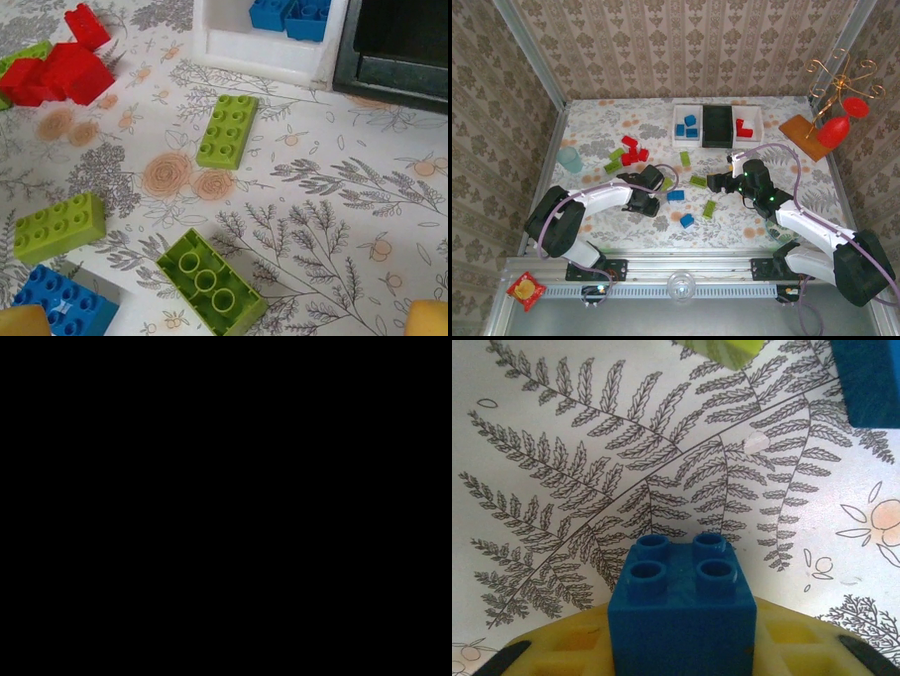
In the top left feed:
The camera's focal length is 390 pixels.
What's the hand-relative offset to the black bin @ (x=438, y=76)? -> Should be 5.0 in to the right, 1.1 in up and 6.2 in forward.
